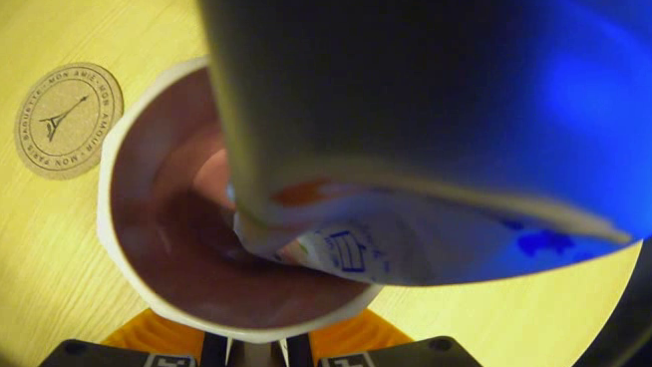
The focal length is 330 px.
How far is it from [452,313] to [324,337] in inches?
5.14

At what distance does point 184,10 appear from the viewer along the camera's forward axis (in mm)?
181

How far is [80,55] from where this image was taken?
159mm

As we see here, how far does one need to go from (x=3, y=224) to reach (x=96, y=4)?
0.209 m

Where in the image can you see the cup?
(171, 205)

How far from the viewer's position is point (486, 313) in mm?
191

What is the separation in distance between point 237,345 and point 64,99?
20.1 centimetres

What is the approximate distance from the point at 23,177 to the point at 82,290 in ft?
0.311

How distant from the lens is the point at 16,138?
0.141m

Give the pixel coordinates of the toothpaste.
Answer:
(411, 65)

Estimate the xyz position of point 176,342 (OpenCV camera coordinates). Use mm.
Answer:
(-43, 60, 83)

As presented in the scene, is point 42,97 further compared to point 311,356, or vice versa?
point 42,97

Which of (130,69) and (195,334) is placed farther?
(130,69)

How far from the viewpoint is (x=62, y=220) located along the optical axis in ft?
0.473

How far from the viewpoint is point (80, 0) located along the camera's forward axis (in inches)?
6.42

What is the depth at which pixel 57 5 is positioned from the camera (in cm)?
15.7

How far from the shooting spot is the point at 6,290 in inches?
4.88

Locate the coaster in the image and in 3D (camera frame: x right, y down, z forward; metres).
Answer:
[69, 121], at (-0.162, -0.040, 0.153)

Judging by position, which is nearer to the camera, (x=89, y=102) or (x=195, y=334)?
(x=195, y=334)

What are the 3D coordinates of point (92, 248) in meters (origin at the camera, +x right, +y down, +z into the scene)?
(-0.131, 0.050, 0.147)
